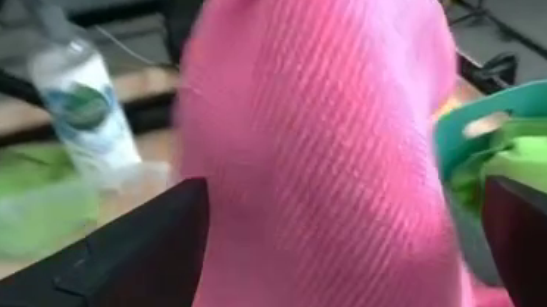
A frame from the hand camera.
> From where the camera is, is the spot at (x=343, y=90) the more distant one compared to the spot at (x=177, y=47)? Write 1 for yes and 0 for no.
0
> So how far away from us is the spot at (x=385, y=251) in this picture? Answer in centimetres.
10.2
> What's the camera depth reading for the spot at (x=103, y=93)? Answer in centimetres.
53.2
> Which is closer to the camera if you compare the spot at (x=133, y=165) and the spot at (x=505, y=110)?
spot at (x=505, y=110)
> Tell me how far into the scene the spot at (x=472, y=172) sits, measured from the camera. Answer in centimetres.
45.8
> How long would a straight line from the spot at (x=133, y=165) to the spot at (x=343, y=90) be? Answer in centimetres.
53.1
